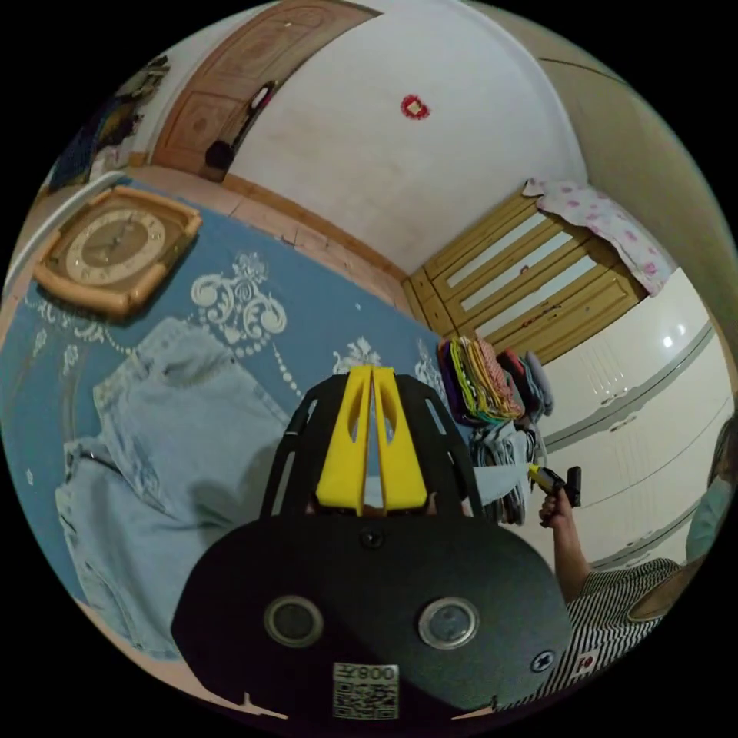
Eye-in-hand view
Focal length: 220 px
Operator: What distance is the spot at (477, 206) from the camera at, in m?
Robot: 2.140 m
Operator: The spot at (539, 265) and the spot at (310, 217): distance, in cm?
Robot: 264.0 cm
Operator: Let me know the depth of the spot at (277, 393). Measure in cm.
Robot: 48.3 cm
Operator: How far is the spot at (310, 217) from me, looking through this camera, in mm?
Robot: 2084 mm
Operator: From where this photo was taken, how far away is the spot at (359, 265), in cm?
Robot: 257.9 cm
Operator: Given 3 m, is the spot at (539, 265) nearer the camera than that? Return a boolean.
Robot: true
